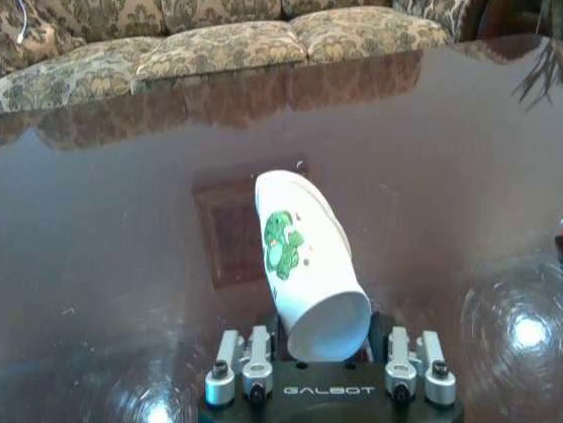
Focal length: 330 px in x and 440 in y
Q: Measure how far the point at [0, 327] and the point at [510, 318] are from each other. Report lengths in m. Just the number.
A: 0.373
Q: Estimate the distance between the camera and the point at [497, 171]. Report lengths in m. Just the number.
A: 0.336
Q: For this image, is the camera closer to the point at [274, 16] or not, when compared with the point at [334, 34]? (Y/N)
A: N
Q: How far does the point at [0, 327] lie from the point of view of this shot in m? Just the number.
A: 0.262
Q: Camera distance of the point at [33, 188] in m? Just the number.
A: 0.425
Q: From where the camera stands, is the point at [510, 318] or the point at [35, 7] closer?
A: point at [510, 318]
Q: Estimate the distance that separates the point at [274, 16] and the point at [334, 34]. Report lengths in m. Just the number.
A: 0.497
